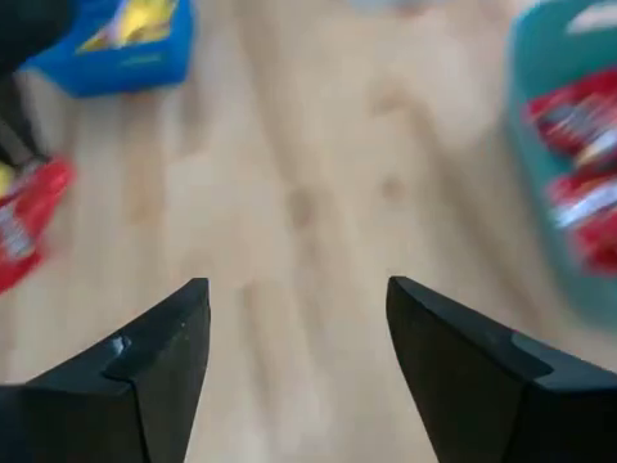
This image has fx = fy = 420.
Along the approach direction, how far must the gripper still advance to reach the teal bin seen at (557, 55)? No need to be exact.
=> approximately 8 inches
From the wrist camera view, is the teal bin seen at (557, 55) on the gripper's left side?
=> no
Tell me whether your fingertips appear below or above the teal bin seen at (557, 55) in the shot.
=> below
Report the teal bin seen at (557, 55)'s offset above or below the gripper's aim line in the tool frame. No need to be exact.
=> 3 inches up
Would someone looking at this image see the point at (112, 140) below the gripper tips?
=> no
